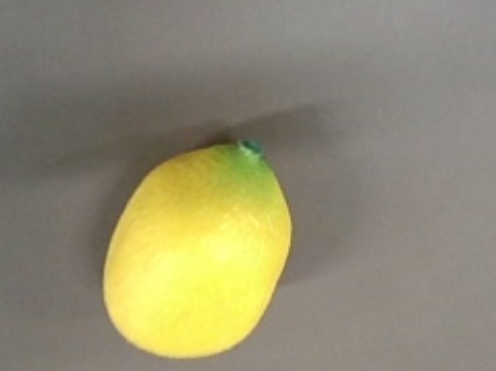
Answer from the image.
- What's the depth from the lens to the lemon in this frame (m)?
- 0.269 metres
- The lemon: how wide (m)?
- 0.061 metres
